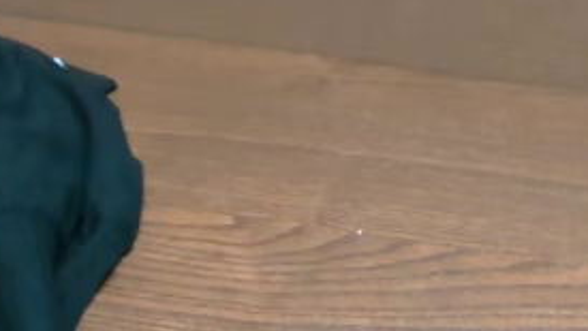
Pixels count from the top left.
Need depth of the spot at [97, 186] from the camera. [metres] approx. 0.376 metres
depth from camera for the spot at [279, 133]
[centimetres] approx. 48.8 centimetres
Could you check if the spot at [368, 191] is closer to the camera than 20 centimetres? no
